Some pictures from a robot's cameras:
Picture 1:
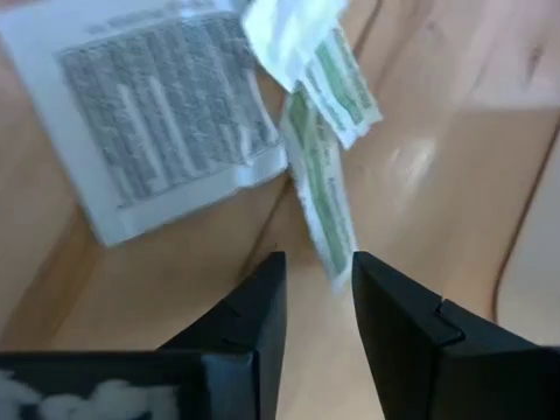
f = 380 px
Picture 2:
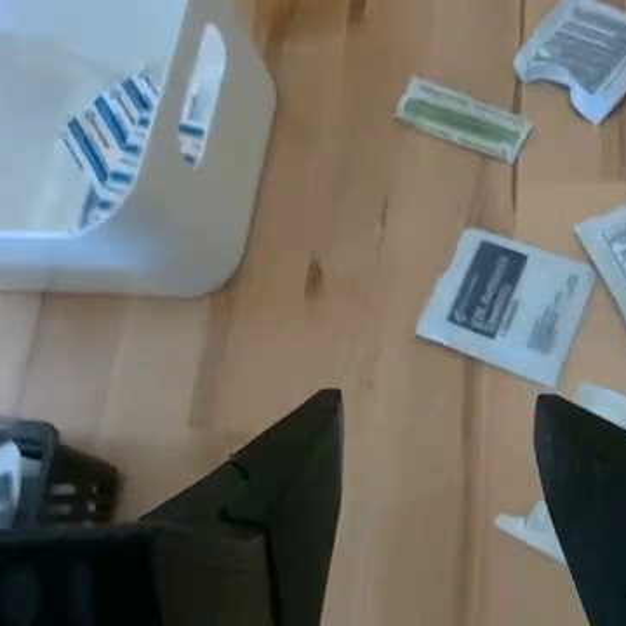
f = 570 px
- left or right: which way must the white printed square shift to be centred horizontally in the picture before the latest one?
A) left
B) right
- B) right
